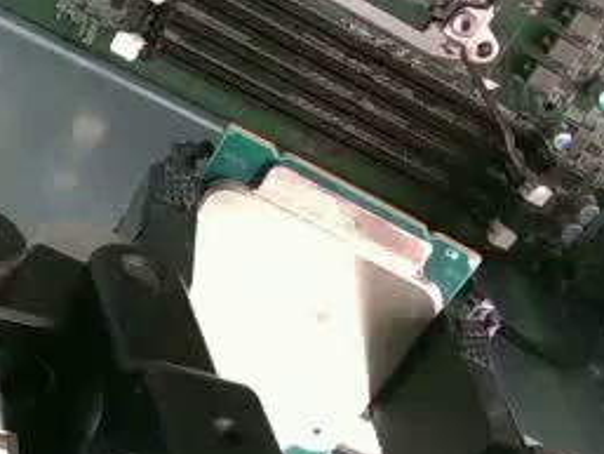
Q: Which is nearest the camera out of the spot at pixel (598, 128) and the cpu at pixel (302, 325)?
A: The cpu at pixel (302, 325)
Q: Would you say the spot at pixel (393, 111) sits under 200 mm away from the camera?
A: Nope
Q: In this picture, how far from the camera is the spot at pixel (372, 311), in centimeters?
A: ~15.5 cm
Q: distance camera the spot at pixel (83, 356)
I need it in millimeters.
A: ~106 mm
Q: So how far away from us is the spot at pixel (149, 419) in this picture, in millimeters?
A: ~86 mm
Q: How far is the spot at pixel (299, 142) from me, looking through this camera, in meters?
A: ~0.336 m
